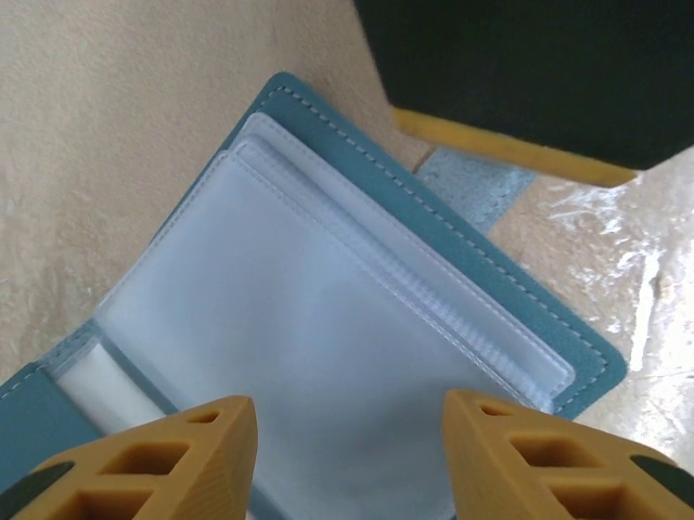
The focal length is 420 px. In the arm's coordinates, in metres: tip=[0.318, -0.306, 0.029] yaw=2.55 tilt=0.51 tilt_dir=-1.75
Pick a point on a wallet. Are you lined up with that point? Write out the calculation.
Wallet: at (309, 284)
Where the gripper would land: (350, 404)
Offset right in the picture ~ -0.010 m
Offset up in the picture ~ 0.027 m
Picture right, in the arm's axes = (cos(yaw), sin(yaw)) = (cos(2.55), sin(2.55)) = (-0.830, 0.558)
Picture up, in the arm's axes = (-sin(yaw), cos(yaw)) = (-0.558, -0.830)
Move = offset right * picture right + offset up * picture up = -0.010 * (-0.830, 0.558) + 0.027 * (-0.558, -0.830) = (-0.007, -0.028) m
New position = tip + move = (0.318, -0.306) + (-0.007, -0.028) = (0.311, -0.334) m
Length of the move = sqrt((-0.007)**2 + (-0.028)**2) = 0.029 m
Lined up (within 0.02 m)? 0.029 >= 0.02, so no
